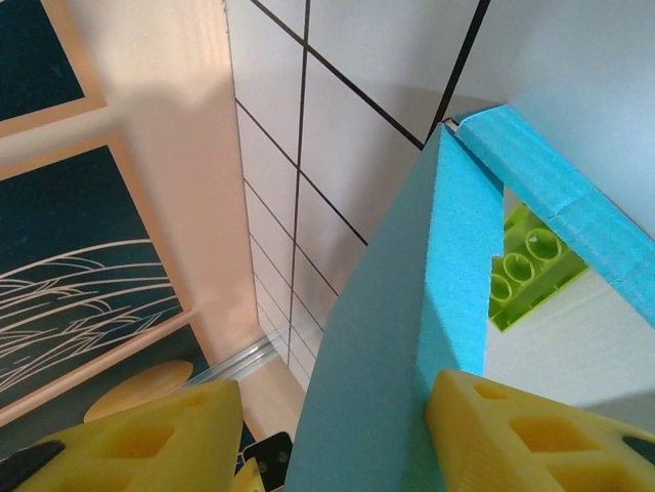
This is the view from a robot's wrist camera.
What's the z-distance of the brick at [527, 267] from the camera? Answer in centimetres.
Roughly 15.7 centimetres.
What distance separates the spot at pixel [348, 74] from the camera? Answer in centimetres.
Roughly 21.1 centimetres.
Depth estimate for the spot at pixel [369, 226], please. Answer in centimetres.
Roughly 26.5 centimetres.
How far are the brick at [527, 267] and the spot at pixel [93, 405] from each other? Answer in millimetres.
Roughly 670 millimetres.
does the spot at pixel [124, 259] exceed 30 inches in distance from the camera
Nope.
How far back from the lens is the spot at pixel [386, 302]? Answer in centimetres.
Roughly 14.0 centimetres.
